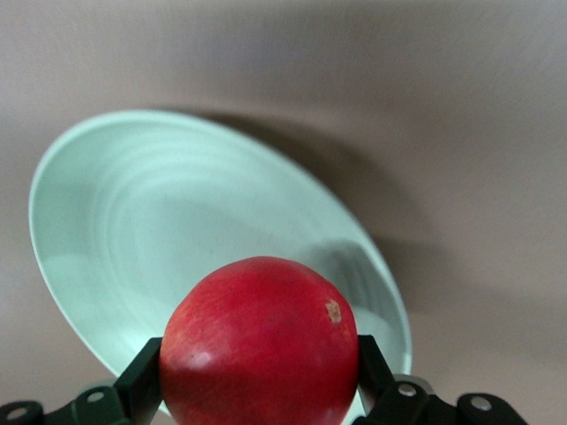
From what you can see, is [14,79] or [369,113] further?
[14,79]

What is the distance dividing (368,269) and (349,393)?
0.052 metres

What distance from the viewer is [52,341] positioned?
1.109 feet

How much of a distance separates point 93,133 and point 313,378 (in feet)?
0.486

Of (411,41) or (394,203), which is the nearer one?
(411,41)

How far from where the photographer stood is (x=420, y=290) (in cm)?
16.7

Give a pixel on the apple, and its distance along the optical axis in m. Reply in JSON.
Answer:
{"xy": [262, 350], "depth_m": 0.111}

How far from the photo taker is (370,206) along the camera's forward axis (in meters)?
0.158

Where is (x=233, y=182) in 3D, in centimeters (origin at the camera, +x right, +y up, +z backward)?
(-2.4, 1.5, -17.2)

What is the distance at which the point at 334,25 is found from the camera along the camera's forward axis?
0.432 ft

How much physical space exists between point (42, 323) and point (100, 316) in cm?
12.5

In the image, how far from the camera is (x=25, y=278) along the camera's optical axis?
30.3 centimetres

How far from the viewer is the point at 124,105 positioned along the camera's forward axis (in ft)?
0.598

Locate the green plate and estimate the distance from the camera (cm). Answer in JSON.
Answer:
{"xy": [155, 234], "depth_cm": 21.1}

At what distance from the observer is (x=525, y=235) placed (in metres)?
0.139

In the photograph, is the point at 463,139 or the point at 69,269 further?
the point at 69,269

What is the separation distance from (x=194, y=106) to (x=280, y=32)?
0.176 feet

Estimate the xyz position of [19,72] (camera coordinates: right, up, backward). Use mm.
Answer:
(-147, 78, -199)

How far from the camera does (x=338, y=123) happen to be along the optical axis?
0.147 metres
